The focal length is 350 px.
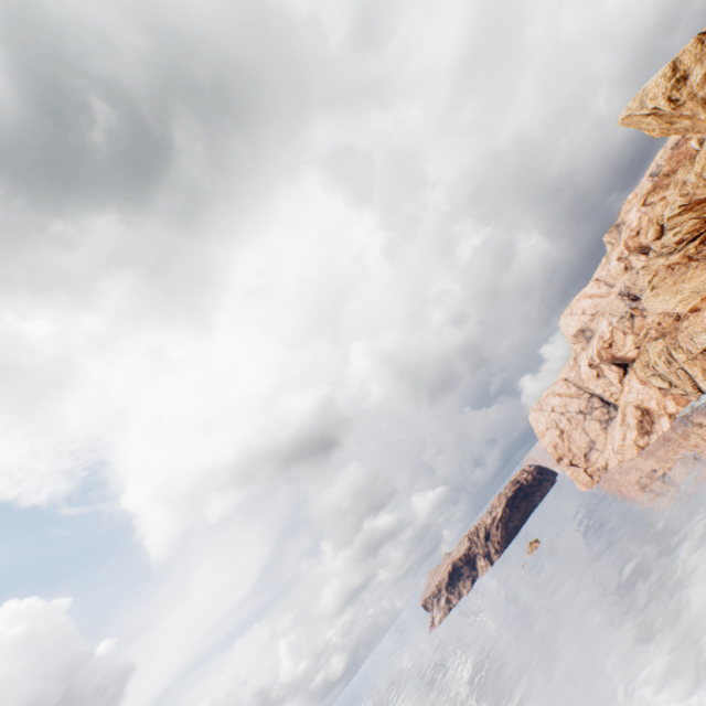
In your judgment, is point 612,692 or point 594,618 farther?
point 594,618

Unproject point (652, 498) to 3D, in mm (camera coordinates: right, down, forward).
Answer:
(61883, 29973, 72938)

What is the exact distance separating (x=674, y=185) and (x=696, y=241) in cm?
1443

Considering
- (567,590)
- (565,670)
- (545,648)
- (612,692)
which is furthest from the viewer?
(567,590)

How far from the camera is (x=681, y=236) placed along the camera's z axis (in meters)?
75.8

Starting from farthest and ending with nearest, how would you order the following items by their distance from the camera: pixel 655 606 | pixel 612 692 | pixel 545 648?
pixel 545 648, pixel 655 606, pixel 612 692

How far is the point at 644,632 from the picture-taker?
159 feet

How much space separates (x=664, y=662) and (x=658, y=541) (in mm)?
24313

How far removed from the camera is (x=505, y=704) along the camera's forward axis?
67062mm

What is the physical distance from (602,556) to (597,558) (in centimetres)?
201

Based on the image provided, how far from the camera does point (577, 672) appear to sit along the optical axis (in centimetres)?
5512

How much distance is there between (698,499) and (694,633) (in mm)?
26207

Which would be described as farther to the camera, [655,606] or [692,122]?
[692,122]

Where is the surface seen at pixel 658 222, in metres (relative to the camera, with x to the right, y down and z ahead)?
(67.23, -28.81, 77.81)

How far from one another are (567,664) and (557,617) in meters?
15.9

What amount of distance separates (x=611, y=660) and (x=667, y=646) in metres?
10.5

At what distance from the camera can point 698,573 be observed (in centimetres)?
4731

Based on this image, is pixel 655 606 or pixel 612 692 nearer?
pixel 612 692

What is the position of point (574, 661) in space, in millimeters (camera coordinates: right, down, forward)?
(36243, 50523, 57844)

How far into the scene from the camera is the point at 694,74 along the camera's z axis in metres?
46.9

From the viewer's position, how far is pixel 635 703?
41750 mm

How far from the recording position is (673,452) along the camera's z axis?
78.9m

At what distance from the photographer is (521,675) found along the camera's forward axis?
228 feet
